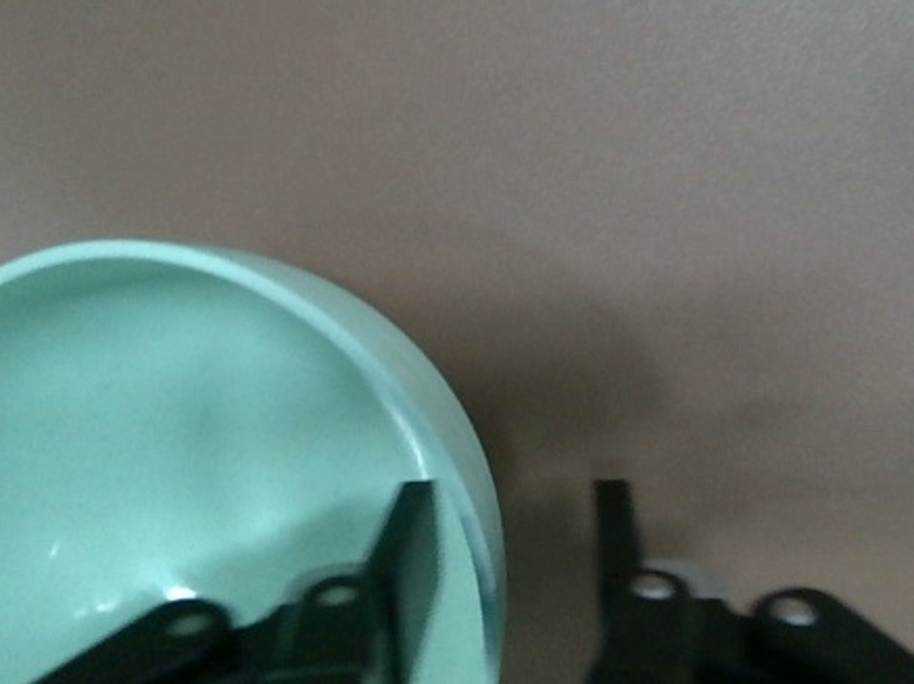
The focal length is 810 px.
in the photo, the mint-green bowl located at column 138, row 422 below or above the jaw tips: Above.
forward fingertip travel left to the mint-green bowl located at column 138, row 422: 0.020 m.
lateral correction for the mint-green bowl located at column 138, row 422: Left.
